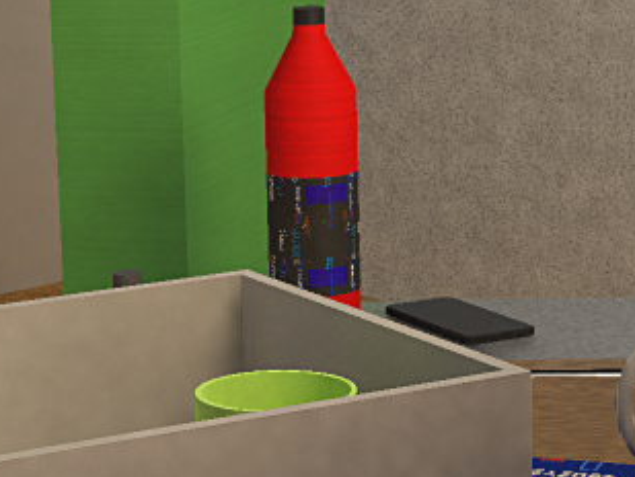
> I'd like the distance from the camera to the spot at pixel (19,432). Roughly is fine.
Its depth is about 1.5 meters.
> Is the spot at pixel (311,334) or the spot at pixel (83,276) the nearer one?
I'd say the spot at pixel (311,334).
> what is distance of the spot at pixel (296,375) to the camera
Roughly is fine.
Roughly 1.4 meters from the viewpoint.
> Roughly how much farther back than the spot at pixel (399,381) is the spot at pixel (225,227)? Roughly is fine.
Depth difference is 1.5 meters.
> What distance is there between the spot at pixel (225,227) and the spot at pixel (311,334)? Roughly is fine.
Roughly 1.4 meters in a straight line.
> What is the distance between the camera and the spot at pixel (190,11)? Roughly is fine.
Somewhere near 2.7 meters.
